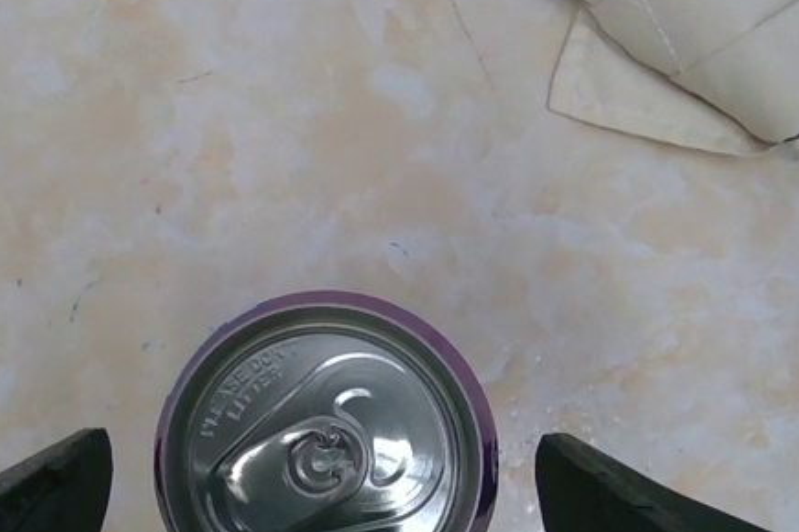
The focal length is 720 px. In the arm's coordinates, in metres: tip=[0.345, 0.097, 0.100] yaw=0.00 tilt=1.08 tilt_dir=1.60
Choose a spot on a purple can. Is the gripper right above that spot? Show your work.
Purple can: pixel (323, 465)
Spot straight below the gripper: (326, 457)
Offset right in the picture ~ 0.002 m
Offset up in the picture ~ -0.003 m
Picture right, in the arm's axes = (cos(yaw), sin(yaw)) = (cos(0.00), sin(0.00)) = (1.000, 0.000)
Picture up, in the arm's axes = (-sin(yaw), cos(yaw)) = (0.000, 1.000)
Move = offset right * picture right + offset up * picture up = 0.002 * (1.000, 0.000) + (-0.003) * (0.000, 1.000) = (0.002, -0.003) m
Target = tip + move = (0.345, 0.097) + (0.002, -0.003) = (0.347, 0.094) m
Length of the move = sqrt(0.002**2 + (-0.003)**2) = 0.004 m
Lined up (within 0.02 m)? 0.004 < 0.02, so yes
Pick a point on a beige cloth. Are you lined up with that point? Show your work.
Beige cloth: pixel (748, 26)
Spot straight below the gripper: (326, 457)
Offset right in the picture ~ 0.125 m
Offset up in the picture ~ 0.135 m
Picture right, in the arm's axes = (cos(yaw), sin(yaw)) = (cos(0.00), sin(0.00)) = (1.000, 0.000)
Picture up, in the arm's axes = (-sin(yaw), cos(yaw)) = (0.000, 1.000)
Move = offset right * picture right + offset up * picture up = 0.125 * (1.000, 0.000) + 0.135 * (0.000, 1.000) = (0.125, 0.135) m
Target = tip + move = (0.345, 0.097) + (0.125, 0.135) = (0.470, 0.232) m
Length of the move = sqrt(0.125**2 + 0.135**2) = 0.184 m
Lined up (within 0.02 m)? 0.184 >= 0.02, so no
